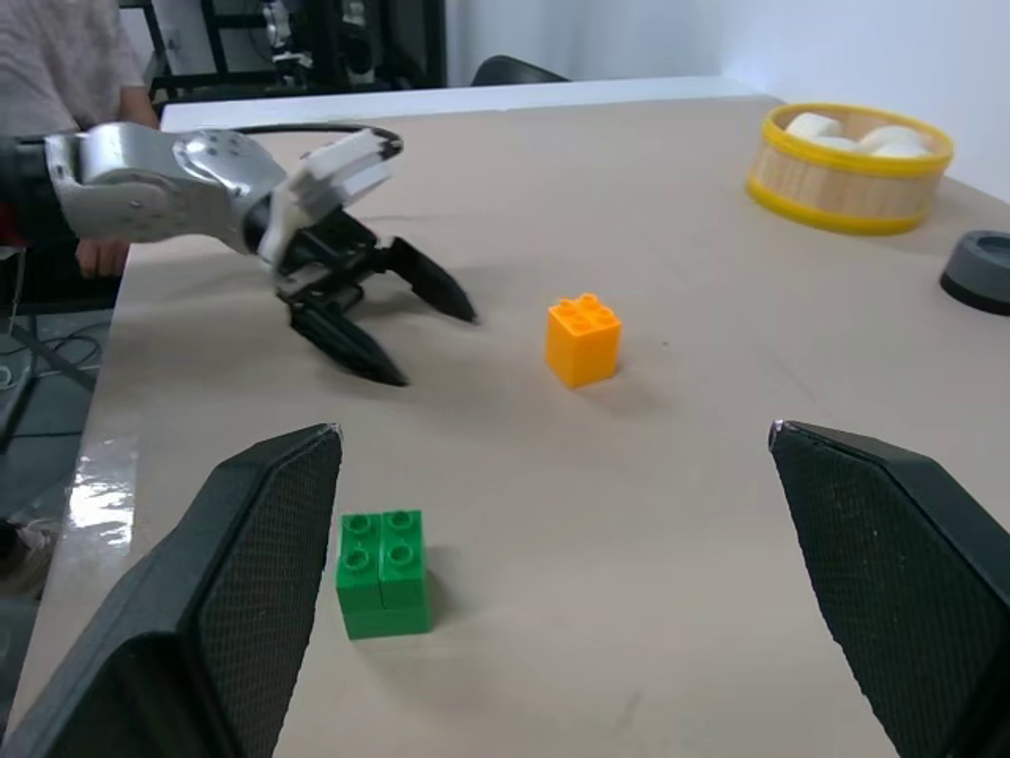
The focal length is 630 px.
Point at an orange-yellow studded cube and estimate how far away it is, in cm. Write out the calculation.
Location: (584, 330)
Edges: (583, 294), (583, 384)
Span in the image = 384 − 294 = 90 px
Real span ≈ 5.1 cm
Depth = focal length × real span / span in the image = 630 × 5.1 / 90 = 35.7 cm
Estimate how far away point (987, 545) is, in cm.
6.2
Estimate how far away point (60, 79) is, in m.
0.92
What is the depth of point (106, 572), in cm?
25.7
